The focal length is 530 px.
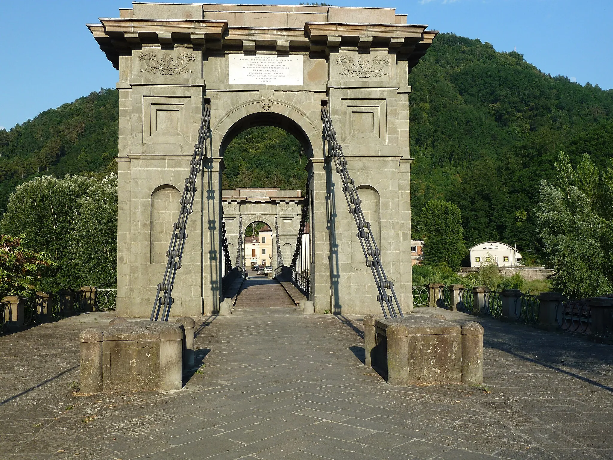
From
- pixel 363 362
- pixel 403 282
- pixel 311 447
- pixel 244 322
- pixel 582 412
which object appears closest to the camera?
pixel 311 447

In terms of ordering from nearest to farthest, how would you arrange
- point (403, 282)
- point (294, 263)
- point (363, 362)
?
point (363, 362) → point (403, 282) → point (294, 263)

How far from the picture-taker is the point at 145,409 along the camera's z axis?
185 inches

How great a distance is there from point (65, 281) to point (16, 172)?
32603 millimetres

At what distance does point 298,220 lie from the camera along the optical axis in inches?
1655

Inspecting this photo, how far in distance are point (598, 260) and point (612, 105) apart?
6966 cm

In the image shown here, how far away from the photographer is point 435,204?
193 ft

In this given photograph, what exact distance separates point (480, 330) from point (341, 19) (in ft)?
33.0

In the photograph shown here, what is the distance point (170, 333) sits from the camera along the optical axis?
527cm

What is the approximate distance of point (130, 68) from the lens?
1305 cm

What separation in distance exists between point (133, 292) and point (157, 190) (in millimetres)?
2516

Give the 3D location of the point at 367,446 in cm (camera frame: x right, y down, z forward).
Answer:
(43, 150, 366)

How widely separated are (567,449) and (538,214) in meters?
23.4

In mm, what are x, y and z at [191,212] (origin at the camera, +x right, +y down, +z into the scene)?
(-2492, -380, 11430)

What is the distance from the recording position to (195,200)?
12.7 metres

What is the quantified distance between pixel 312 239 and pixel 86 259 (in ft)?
62.8

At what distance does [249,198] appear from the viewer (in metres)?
39.8

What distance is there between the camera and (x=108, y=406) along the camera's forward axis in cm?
483

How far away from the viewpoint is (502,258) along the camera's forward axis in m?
52.3

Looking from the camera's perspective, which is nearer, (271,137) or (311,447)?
(311,447)

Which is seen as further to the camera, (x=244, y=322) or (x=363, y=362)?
(x=244, y=322)

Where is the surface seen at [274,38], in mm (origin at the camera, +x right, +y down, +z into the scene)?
(-778, -4725, 12977)

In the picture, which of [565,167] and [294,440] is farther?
[565,167]
